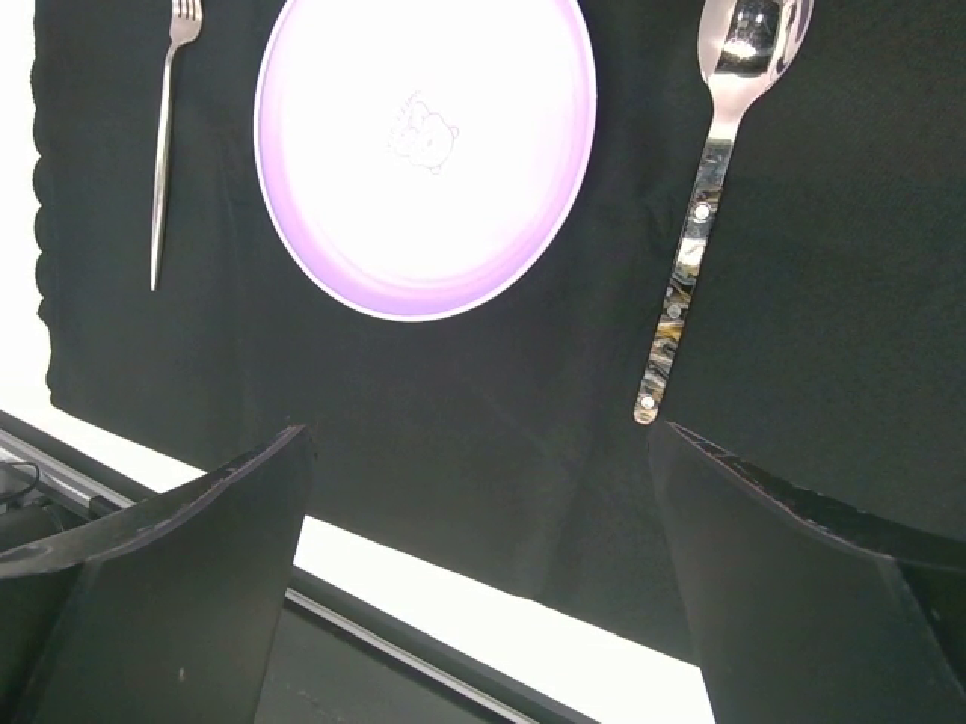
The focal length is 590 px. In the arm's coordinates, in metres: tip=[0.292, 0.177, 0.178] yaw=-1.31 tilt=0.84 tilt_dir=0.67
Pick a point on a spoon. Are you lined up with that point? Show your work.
Spoon: pixel (749, 38)
Where the gripper would land, going straight down: (620, 364)
Gap right in the picture ≈ 0.056 m
Gap up in the picture ≈ 0.151 m
Picture right, in the arm's axes = (cos(yaw), sin(yaw)) = (cos(-1.31), sin(-1.31)) = (0.258, -0.966)
Picture up, in the arm's axes = (-sin(yaw), cos(yaw)) = (0.966, 0.258)
Move = gap right · picture right + gap up · picture up = 0.056 · (0.258, -0.966) + 0.151 · (0.966, 0.258) = (0.160, -0.015) m
New position = tip + move = (0.292, 0.177) + (0.160, -0.015) = (0.452, 0.162) m
Length of the move = √(0.160² + (-0.015)²) = 0.161 m
Lined up (within 0.02 m)? 0.161 ≥ 0.02, so no
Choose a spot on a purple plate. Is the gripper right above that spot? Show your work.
Purple plate: pixel (424, 127)
Where the gripper would land, going straight down: (620, 364)
Gap right in the picture ≈ -0.111 m
Gap up in the picture ≈ 0.130 m
Picture right, in the arm's axes = (cos(yaw), sin(yaw)) = (cos(-1.31), sin(-1.31)) = (0.258, -0.966)
Picture up, in the arm's axes = (-sin(yaw), cos(yaw)) = (0.966, 0.258)
Move = gap right · picture right + gap up · picture up = -0.111 · (0.258, -0.966) + 0.130 · (0.966, 0.258) = (0.097, 0.141) m
New position = tip + move = (0.292, 0.177) + (0.097, 0.141) = (0.389, 0.318) m
Length of the move = √(0.097² + 0.141²) = 0.171 m
Lined up (within 0.02 m)? 0.171 ≥ 0.02, so no
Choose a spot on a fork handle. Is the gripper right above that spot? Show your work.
Fork handle: pixel (159, 207)
Where the gripper would land, going straight down: (620, 364)
Gap right in the picture ≈ -0.340 m
Gap up in the picture ≈ 0.101 m
Picture right, in the arm's axes = (cos(yaw), sin(yaw)) = (cos(-1.31), sin(-1.31)) = (0.258, -0.966)
Picture up, in the arm's axes = (-sin(yaw), cos(yaw)) = (0.966, 0.258)
Move = gap right · picture right + gap up · picture up = -0.340 · (0.258, -0.966) + 0.101 · (0.966, 0.258) = (0.010, 0.354) m
New position = tip + move = (0.292, 0.177) + (0.010, 0.354) = (0.302, 0.531) m
Length of the move = √(0.010² + 0.354²) = 0.354 m
Lined up (within 0.02 m)? 0.354 ≥ 0.02, so no
